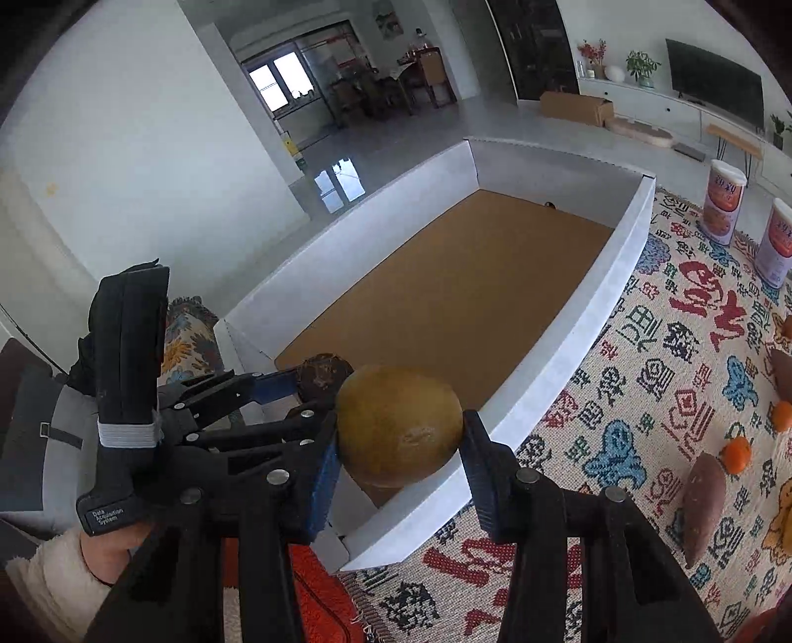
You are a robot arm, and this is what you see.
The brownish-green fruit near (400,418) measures 4 cm across.
